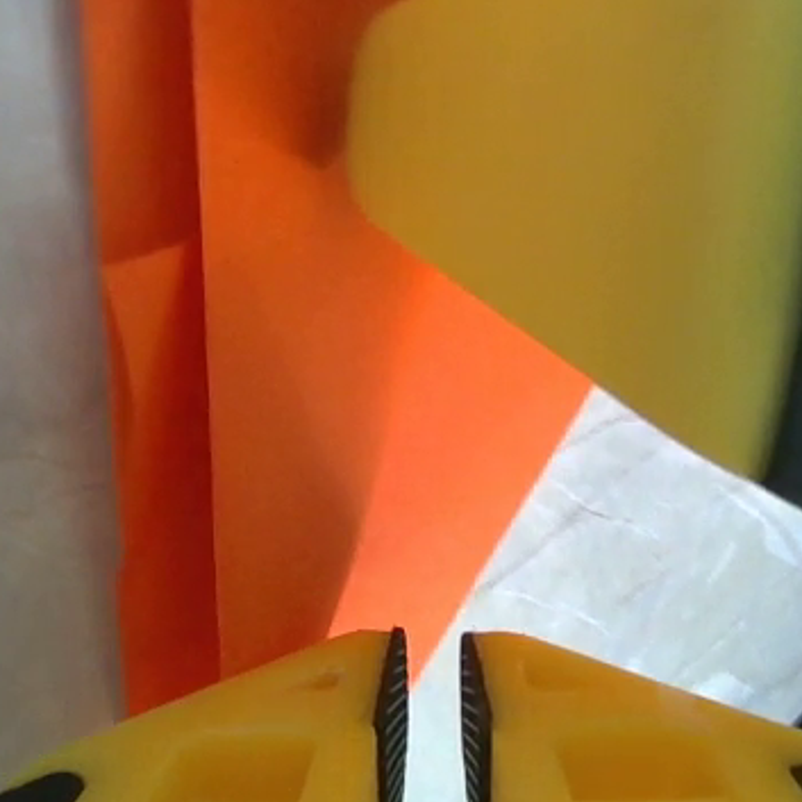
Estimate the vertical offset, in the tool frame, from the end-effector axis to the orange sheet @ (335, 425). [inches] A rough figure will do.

up 1in

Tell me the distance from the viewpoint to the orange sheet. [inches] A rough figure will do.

about 4in

